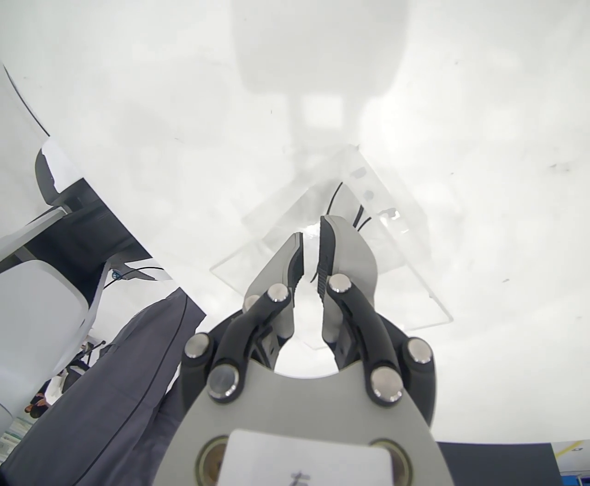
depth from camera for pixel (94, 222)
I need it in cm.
65.0 cm

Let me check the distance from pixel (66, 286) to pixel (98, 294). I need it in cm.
21.1 cm

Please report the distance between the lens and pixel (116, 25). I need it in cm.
9.2 cm

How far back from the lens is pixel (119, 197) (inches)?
6.3 in

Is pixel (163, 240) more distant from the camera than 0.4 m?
no

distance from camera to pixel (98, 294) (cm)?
53.9 cm

